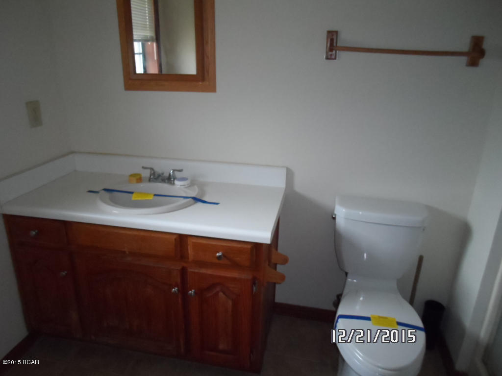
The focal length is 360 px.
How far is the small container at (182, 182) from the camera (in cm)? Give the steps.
Opposite edges: (174, 182), (190, 182)
Real size: about 8.4 cm
Size in the image = 190 - 174 = 16 px
Distance from the camera = focal length * real size / size in the image = 360 * 8.4 / 16 = 189.0 cm
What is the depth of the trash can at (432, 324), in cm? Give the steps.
Opposite edges: (436, 300), (427, 349)
Real size: about 26.3 cm
Size in the image = sqrt((436 - 427)^2 + (349 - 300)^2) = 50 px
Distance from the camera = focal length * real size / size in the image = 360 * 26.3 / 50 = 189.4 cm
